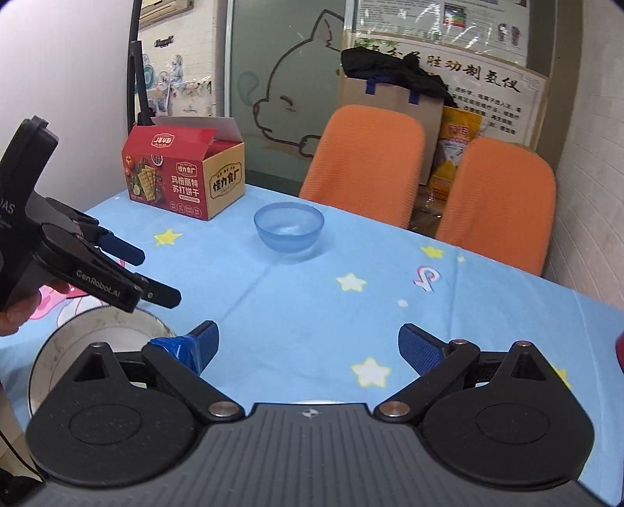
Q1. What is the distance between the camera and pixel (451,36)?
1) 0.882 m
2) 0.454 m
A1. 1

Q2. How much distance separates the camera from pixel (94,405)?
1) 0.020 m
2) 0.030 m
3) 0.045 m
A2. 3

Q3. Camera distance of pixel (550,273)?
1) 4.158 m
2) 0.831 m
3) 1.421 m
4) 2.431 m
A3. 2

